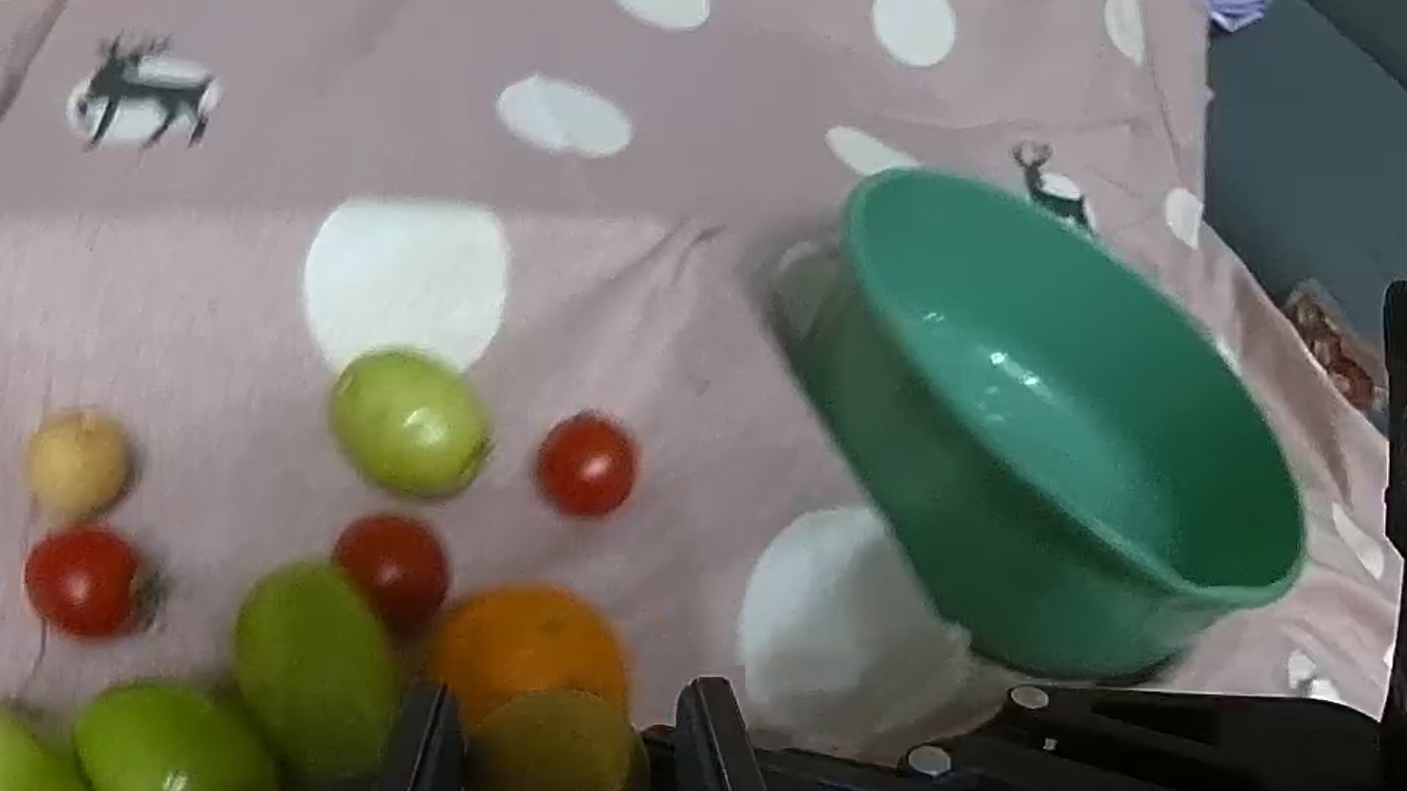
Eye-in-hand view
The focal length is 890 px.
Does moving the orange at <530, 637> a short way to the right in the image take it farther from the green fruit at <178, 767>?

Yes.

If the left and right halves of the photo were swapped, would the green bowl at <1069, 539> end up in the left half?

Yes.

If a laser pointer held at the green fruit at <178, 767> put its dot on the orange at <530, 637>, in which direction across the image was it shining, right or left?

Right.

